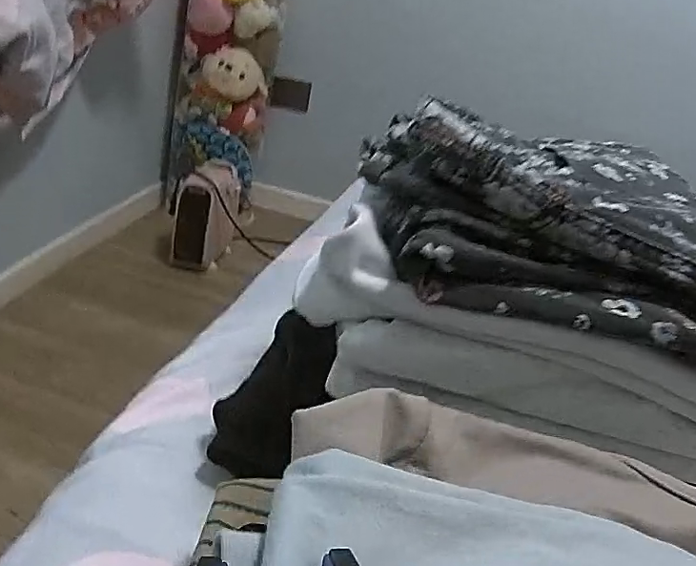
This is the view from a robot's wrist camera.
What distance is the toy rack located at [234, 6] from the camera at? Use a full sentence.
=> The distance from the camera to the toy rack located at [234, 6] comes out to 173 centimeters.
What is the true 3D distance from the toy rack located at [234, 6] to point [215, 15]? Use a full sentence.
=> From the toy rack located at [234, 6] to point [215, 15] it is 5 centimeters.
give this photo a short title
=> folded laundry on a bed
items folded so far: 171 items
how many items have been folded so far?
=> 171 items have been folded so far.
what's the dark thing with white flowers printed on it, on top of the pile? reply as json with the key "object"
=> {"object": "folded floral fabric"}
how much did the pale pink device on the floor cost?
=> can't tell from the photo
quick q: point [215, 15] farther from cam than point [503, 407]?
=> Yep.
